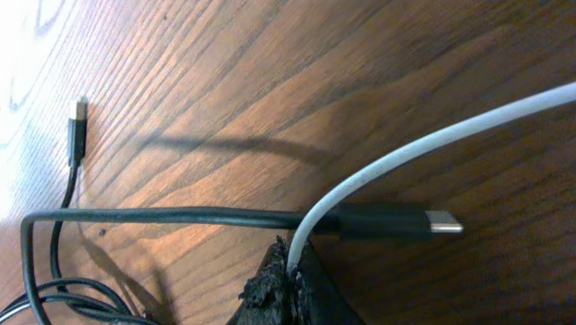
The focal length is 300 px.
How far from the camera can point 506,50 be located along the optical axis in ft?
0.217

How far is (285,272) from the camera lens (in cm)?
7.9

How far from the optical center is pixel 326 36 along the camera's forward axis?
92 mm

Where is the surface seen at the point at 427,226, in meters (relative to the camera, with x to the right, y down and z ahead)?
(0.033, 0.015, 0.072)

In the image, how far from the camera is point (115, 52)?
0.580 feet

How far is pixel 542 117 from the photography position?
0.205 ft

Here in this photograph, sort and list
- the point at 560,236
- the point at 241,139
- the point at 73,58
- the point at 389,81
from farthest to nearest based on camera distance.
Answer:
the point at 73,58
the point at 241,139
the point at 389,81
the point at 560,236

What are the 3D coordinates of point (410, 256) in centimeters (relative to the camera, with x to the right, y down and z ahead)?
(3.2, 2.4, 7.9)

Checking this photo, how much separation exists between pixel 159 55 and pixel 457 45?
13.2 cm

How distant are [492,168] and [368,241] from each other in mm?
36

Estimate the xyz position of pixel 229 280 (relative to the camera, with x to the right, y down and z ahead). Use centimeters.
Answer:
(-2.3, 4.7, 11.9)

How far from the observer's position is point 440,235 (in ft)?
0.242

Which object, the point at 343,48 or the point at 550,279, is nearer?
the point at 550,279

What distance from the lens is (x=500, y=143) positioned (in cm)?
6.7

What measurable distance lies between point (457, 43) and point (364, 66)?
0.076 feet

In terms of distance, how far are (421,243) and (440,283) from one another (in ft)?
0.033

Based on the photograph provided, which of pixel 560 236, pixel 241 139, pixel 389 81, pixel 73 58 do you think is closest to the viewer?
pixel 560 236

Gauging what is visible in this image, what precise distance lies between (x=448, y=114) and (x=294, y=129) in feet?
0.150

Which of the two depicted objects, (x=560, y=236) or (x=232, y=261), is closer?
(x=560, y=236)

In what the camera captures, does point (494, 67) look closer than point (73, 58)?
Yes

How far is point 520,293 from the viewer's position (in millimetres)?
65

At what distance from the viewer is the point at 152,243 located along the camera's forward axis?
0.153 m

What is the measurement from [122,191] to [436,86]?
169 mm
